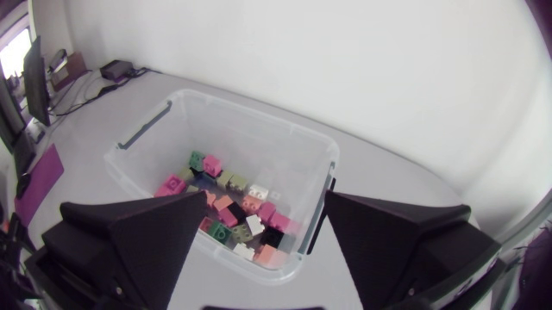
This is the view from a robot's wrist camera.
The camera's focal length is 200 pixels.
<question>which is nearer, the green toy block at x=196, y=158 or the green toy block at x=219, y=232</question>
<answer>The green toy block at x=219, y=232</answer>
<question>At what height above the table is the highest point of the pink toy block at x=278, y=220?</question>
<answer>1.3 inches</answer>
